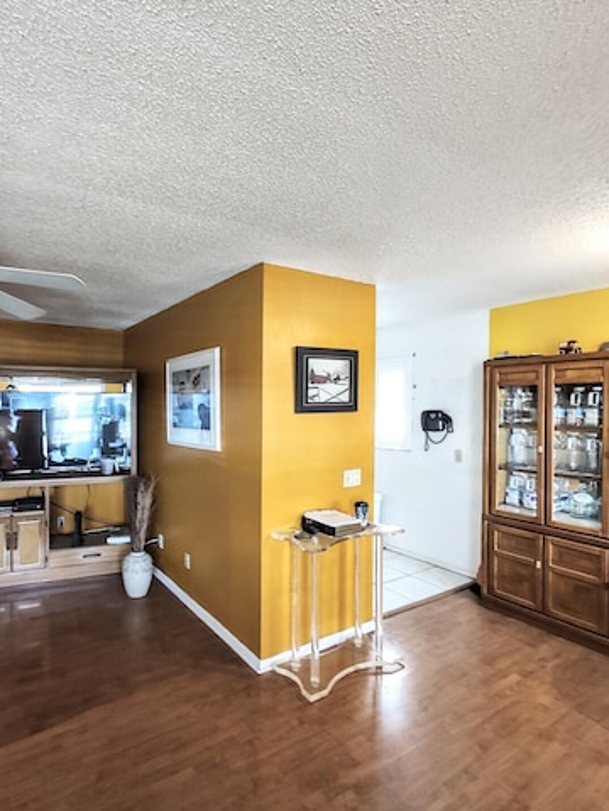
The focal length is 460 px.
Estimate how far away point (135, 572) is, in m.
3.811
